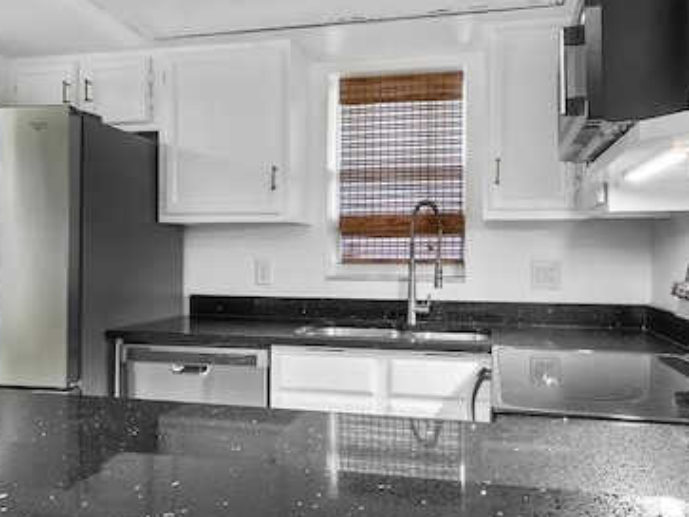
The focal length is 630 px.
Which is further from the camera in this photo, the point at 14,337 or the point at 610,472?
the point at 14,337

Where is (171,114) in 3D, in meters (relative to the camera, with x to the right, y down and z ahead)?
(-0.82, -0.69, 3.04)

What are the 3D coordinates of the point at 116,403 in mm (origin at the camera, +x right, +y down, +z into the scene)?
(-410, 263, 1144)

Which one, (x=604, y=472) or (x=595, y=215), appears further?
(x=595, y=215)

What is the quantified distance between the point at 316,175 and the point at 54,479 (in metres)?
2.62

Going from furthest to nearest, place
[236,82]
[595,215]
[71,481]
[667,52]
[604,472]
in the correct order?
1. [236,82]
2. [595,215]
3. [667,52]
4. [604,472]
5. [71,481]

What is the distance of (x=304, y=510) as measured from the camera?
21.6 inches

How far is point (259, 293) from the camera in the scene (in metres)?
3.28

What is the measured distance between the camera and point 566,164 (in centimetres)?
262

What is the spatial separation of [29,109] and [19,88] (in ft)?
2.80

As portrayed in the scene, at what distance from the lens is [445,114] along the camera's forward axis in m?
3.12

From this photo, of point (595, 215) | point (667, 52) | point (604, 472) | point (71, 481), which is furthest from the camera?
point (595, 215)

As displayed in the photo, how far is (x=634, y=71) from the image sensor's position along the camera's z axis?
1296mm

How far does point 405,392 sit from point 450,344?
0.86 feet

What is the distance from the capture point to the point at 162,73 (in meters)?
3.04

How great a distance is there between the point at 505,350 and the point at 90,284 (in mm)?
1660

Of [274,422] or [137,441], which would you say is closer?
[137,441]

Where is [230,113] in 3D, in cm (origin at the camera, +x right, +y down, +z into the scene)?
(-53, -68, 296)

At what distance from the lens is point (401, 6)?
2.80m

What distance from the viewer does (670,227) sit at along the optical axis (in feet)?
8.20

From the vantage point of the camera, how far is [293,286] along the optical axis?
3.24 m

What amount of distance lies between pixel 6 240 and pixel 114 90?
962mm

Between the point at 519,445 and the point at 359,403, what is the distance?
162 cm
